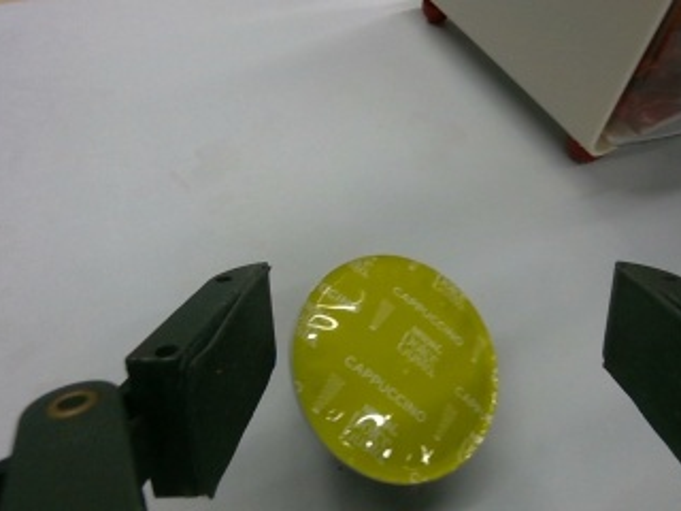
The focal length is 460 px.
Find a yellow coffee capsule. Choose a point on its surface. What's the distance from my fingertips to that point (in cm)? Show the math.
Where the fingertips would meet: pixel (443, 286), depth ~ 11.4 cm
Yellow coffee capsule: pixel (396, 369), depth ~ 11.2 cm
Forward = object depth - fingertip depth = 11.2 - 11.4 = -0.2 cm
Right of the fingertips ~ -1.1 cm
Down from the fingertips ~ 2.0 cm
Distance = sqrt(forward**2 + right**2 + down**2) = sqrt((-0.2)**2 + (-1.1)**2 + 2.0**2) = 2.3 cm
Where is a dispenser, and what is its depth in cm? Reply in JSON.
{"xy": [592, 64], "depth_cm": 16.1}
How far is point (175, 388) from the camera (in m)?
0.064
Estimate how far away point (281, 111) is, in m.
0.208
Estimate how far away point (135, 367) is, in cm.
6.4
